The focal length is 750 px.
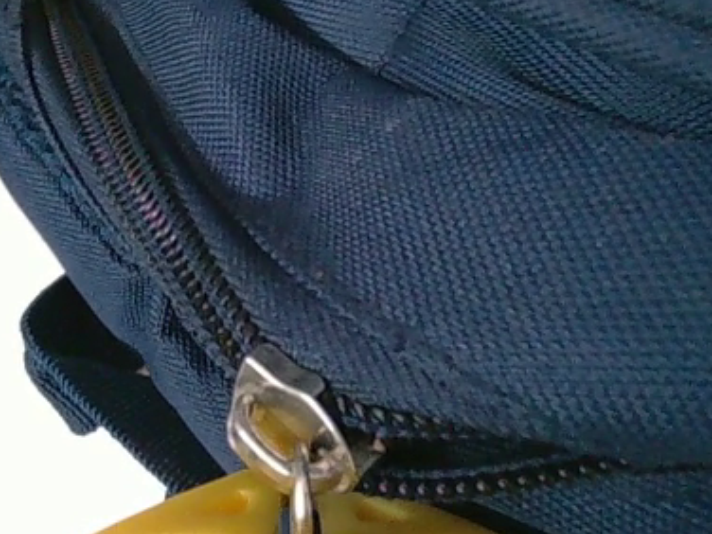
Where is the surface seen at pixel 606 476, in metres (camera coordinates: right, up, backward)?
(0.023, -0.020, -0.072)

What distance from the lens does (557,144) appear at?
0.068 m

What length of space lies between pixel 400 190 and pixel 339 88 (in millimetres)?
17

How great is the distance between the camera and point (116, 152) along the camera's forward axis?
9.1 centimetres

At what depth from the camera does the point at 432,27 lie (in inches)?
3.01

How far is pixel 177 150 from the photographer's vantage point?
0.299ft

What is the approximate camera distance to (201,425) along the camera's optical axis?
95 mm

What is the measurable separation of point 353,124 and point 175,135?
0.025 metres

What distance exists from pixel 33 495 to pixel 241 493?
0.082m

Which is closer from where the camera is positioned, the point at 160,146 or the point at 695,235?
the point at 695,235

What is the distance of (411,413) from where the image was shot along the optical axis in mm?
71

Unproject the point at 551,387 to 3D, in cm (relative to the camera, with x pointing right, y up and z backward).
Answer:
(1.6, -1.0, -6.2)

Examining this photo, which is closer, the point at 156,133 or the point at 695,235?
the point at 695,235

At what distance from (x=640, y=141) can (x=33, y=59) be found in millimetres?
81

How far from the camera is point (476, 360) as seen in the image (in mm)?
66

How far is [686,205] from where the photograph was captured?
2.47 inches

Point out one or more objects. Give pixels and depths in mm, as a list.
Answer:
- silver zip slider (284, 423): 77 mm

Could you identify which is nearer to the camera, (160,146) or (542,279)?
(542,279)
